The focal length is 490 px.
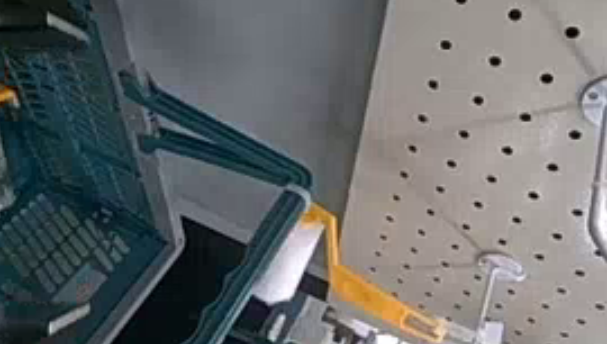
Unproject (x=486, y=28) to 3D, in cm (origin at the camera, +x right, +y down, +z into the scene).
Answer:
(9.8, -7.8, 26.3)

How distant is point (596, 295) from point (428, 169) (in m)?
0.161

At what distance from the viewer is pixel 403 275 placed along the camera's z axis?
1.514ft

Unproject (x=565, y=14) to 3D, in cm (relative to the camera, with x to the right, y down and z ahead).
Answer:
(12.9, -7.8, 23.9)

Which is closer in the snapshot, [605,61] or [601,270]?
[605,61]

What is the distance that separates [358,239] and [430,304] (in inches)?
4.04

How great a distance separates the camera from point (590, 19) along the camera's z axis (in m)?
0.235

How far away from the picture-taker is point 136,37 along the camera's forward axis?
0.849 ft

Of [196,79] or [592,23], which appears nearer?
[592,23]

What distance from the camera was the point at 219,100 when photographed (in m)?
0.468

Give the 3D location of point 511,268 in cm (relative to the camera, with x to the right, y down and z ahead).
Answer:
(16.4, 7.6, 38.2)

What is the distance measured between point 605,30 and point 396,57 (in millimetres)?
111

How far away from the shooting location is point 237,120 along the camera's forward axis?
18.81 inches

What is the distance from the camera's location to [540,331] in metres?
0.425

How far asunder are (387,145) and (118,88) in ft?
0.608

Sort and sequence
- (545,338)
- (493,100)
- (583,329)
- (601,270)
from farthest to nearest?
(545,338) → (583,329) → (601,270) → (493,100)

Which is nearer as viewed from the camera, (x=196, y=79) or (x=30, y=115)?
(x=30, y=115)

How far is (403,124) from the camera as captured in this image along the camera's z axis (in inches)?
13.23

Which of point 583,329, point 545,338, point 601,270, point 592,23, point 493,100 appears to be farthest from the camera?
point 545,338

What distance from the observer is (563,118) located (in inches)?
10.86

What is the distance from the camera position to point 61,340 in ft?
1.135

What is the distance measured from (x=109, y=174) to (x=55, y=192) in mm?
95

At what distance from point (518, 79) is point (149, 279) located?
296 mm
